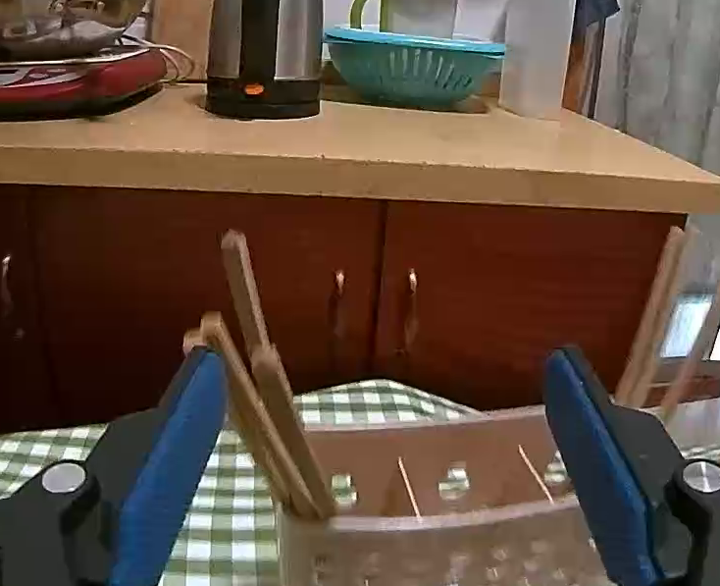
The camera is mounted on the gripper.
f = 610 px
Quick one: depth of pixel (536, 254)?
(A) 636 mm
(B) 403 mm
A
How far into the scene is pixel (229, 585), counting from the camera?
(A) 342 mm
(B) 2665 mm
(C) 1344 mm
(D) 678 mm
A
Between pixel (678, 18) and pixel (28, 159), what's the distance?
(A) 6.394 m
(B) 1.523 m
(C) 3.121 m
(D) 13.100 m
B
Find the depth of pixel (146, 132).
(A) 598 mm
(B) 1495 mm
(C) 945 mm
A
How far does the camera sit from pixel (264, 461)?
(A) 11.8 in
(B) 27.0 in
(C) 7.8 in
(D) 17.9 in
C
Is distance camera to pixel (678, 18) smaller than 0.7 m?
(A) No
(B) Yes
A
